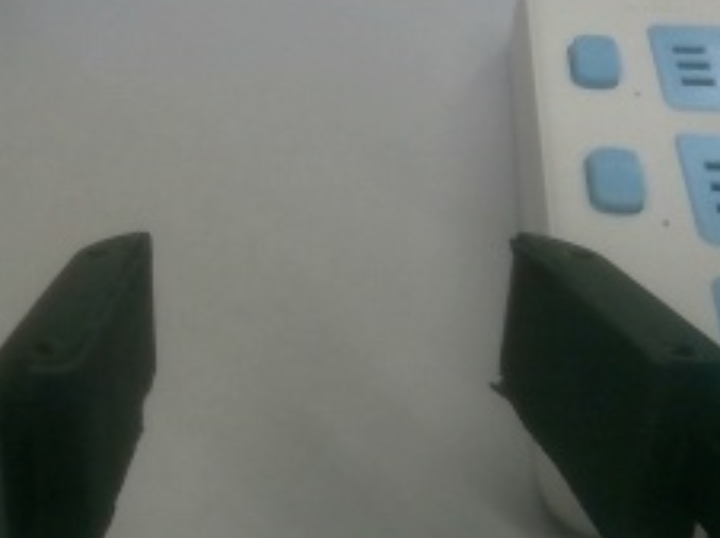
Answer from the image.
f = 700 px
Centring the power strip horizontally in the frame: does it need to travel right or left?
left
With respect to the power strip at x=689, y=173, what is the relative position of the small blue switch at x=616, y=179 along the camera's left/right, up/down and forward/back axes? Give it in millimetres.
left 18 mm, down 2 mm, back 1 mm
